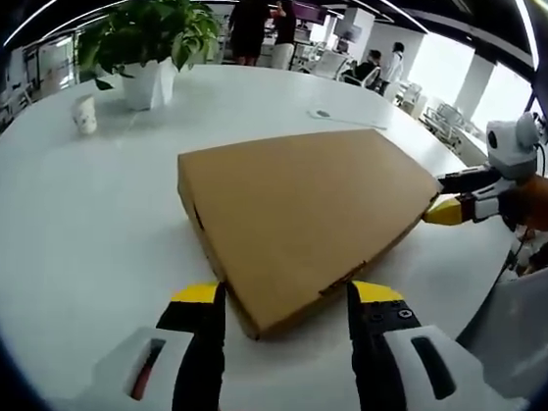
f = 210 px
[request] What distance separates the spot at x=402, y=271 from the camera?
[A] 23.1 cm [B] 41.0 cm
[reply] A
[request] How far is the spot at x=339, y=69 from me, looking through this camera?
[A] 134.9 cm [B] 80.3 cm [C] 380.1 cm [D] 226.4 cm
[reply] D
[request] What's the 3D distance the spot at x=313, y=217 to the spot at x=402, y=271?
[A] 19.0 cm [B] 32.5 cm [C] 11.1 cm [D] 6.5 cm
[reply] A
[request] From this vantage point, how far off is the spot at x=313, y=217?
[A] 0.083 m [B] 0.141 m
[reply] B
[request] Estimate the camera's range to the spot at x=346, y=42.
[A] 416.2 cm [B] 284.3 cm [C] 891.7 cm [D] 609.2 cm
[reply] B
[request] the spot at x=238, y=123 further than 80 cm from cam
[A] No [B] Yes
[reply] A
